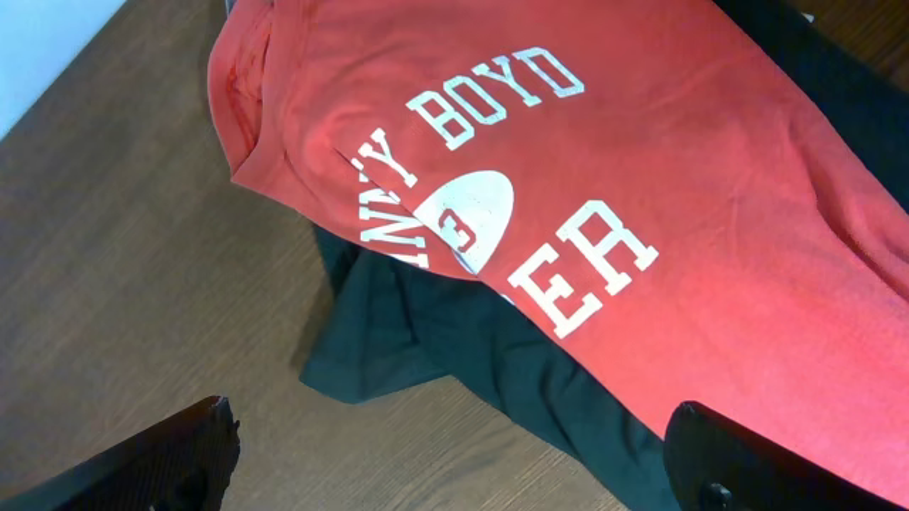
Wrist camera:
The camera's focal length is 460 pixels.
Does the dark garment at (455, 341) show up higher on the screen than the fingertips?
Yes
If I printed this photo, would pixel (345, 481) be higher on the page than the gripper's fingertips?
No
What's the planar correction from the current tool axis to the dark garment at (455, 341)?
Right: 2 millimetres, down: 107 millimetres
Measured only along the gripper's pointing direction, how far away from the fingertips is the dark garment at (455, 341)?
Approx. 180 millimetres
